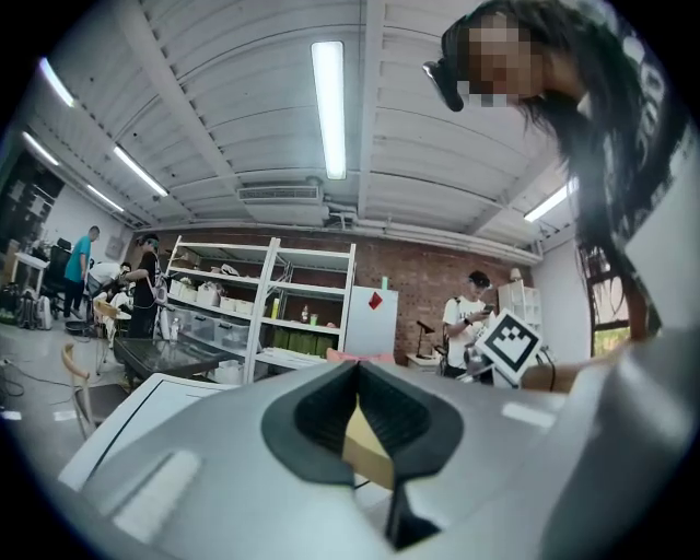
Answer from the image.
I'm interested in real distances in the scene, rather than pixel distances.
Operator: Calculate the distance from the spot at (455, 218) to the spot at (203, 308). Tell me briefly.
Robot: ~13.7 ft
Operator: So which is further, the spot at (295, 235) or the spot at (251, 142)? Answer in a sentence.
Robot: The spot at (295, 235) is farther.
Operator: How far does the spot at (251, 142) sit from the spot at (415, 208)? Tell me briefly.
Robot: roughly 8.1 ft
